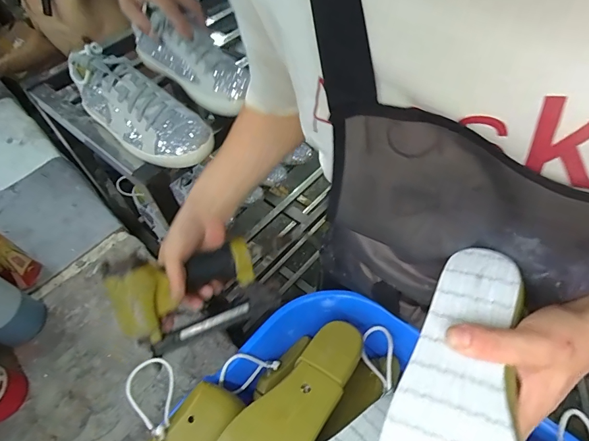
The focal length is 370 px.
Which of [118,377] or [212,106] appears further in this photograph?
[118,377]

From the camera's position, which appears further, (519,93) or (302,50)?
(302,50)

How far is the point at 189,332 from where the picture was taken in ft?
1.49

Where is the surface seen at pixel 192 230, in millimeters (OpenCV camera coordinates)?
(-122, 12, 436)

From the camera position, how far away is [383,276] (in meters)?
0.39

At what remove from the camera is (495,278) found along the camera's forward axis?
0.29 meters

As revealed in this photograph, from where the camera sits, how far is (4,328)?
62.1cm

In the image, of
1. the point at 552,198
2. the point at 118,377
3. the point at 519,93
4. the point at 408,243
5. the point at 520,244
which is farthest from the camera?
the point at 118,377

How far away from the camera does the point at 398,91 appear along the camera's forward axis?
21.1cm

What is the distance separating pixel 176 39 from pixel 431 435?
52.0 cm

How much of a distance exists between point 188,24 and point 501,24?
431 mm

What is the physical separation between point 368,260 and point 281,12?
25.5cm

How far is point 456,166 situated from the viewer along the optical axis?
9.06 inches

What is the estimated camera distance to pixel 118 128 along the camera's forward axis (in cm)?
47.8

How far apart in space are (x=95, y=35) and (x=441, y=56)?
3.105 feet

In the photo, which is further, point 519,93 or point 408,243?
point 408,243

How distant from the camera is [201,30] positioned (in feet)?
1.63

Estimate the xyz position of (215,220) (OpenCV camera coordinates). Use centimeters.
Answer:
(-9.8, 0.0, 45.2)

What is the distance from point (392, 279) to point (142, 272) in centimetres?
27.4

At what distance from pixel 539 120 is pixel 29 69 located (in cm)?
129.4

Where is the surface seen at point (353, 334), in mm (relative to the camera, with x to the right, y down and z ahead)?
(74, 143, 463)

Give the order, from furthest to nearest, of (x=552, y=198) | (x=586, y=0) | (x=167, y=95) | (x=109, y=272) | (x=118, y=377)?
1. (x=118, y=377)
2. (x=167, y=95)
3. (x=109, y=272)
4. (x=552, y=198)
5. (x=586, y=0)

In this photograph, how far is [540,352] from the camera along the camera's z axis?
0.24m
